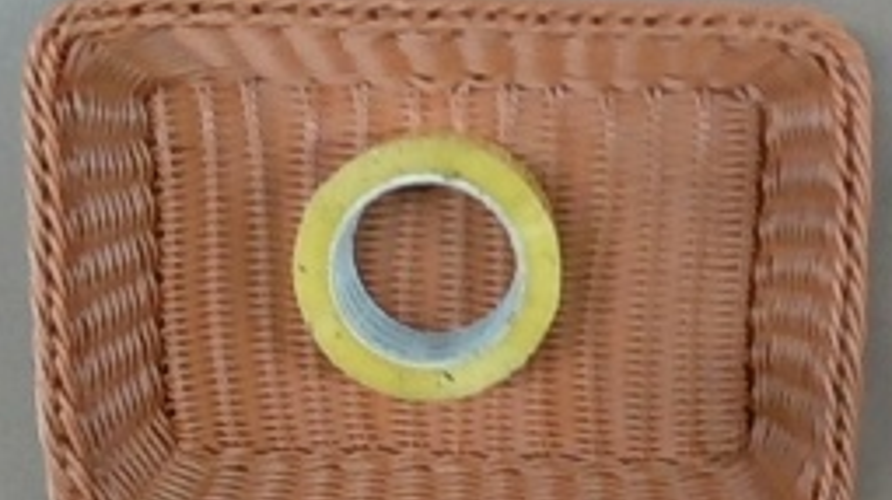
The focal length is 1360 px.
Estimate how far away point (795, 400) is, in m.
0.602
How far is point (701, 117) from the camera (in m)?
0.613
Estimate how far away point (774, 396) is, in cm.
62.2
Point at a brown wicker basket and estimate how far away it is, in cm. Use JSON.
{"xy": [669, 442], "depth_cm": 64.1}
